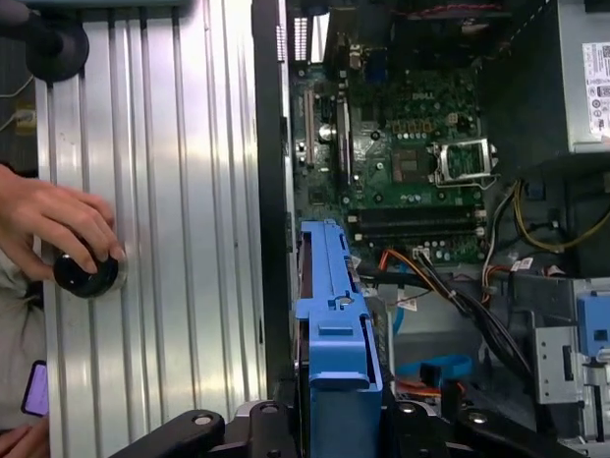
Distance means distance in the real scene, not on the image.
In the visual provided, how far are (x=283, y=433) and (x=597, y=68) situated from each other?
1.273ft

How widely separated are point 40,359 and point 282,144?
2.015 ft

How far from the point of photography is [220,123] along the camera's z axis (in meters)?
0.48

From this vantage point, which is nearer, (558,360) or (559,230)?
(558,360)

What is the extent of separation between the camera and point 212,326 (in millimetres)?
467

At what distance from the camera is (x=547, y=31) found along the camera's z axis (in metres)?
0.34

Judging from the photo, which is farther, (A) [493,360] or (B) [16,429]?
(B) [16,429]

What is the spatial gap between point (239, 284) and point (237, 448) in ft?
1.23

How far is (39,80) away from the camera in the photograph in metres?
0.48

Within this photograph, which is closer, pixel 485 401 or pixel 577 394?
pixel 577 394

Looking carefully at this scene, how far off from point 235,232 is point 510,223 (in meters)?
0.33

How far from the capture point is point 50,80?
48.1 centimetres

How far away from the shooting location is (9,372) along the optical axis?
2.085ft

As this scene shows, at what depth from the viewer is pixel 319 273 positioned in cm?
17.5

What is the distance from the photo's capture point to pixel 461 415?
0.11 meters

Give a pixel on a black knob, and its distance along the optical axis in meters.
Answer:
[83, 273], 0.411 meters

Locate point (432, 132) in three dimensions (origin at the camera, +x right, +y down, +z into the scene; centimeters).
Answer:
(15.2, -11.5, 46.3)

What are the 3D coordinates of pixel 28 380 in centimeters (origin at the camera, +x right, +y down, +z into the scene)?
(-43.6, 24.0, 60.7)
